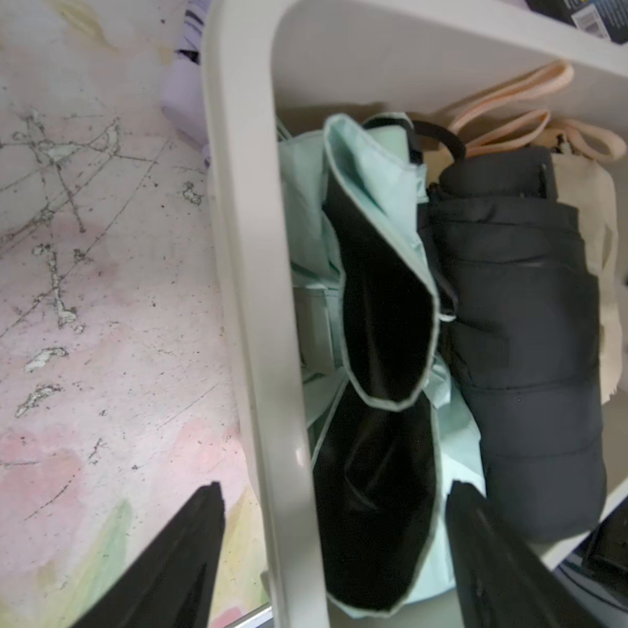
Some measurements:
Prompt: Which direction and how far sideways to align the fingertips with the mint umbrella @ column 389, row 179?
Response: Right 1.4 centimetres.

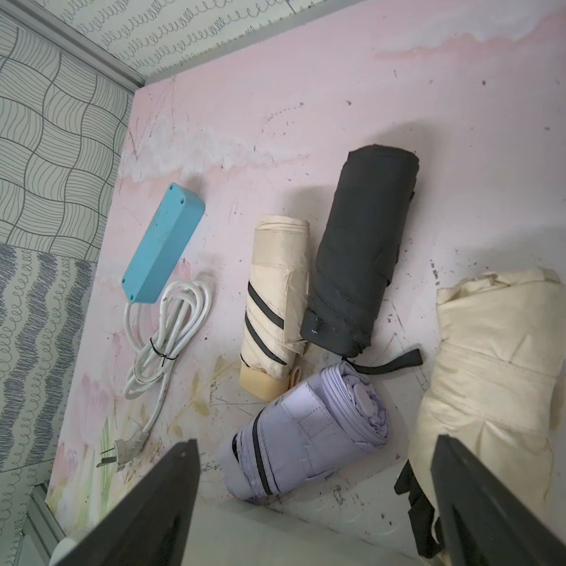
Prompt: Which direction and how far sideways to align the fingertips with the cream umbrella @ column 501, row 353?
Response: Right 9.9 centimetres.

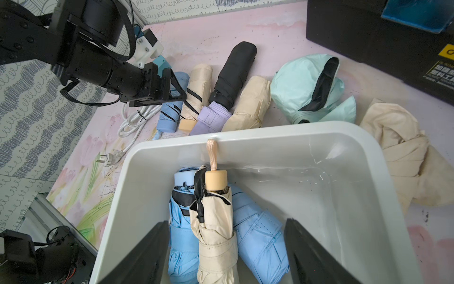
Prompt: Which direction and how far sideways to align the fingertips with the storage box @ column 270, row 131?
Response: Right 4.7 centimetres.

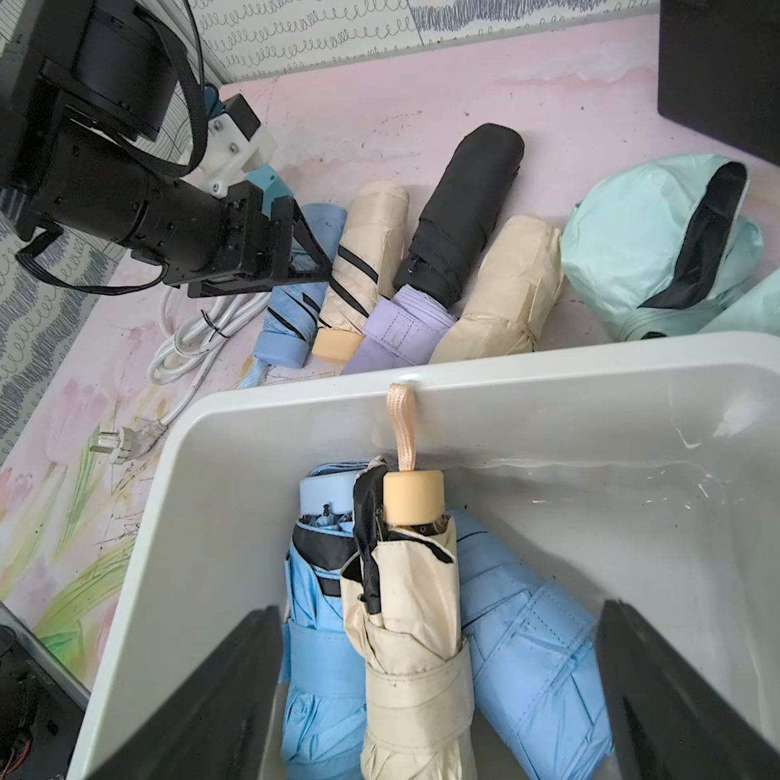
Prompt: Which direction and how far sideways to align the fingertips with the white storage box @ column 558, row 359?
Response: Right 4.7 centimetres.

